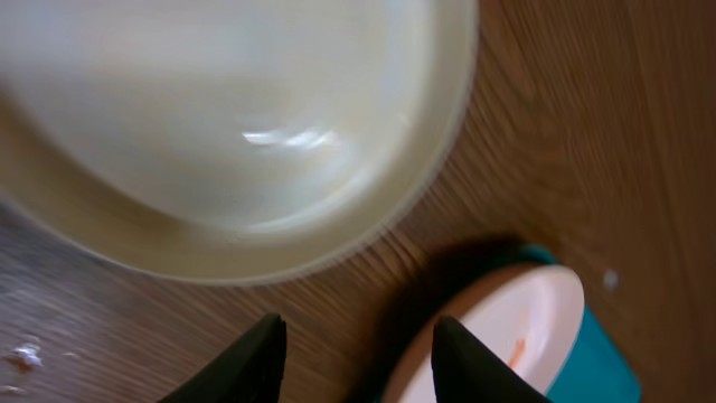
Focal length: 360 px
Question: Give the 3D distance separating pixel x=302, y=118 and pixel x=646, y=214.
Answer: about 34.9 centimetres

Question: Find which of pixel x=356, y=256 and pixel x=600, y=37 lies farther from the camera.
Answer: pixel x=600, y=37

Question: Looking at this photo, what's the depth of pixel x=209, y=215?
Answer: about 16.0 centimetres

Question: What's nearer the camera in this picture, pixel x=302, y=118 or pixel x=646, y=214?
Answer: pixel x=302, y=118

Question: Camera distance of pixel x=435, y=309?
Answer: about 24.7 centimetres

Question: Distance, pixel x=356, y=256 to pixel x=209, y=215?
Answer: about 8.2 centimetres

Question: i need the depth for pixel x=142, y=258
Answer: about 15.1 centimetres

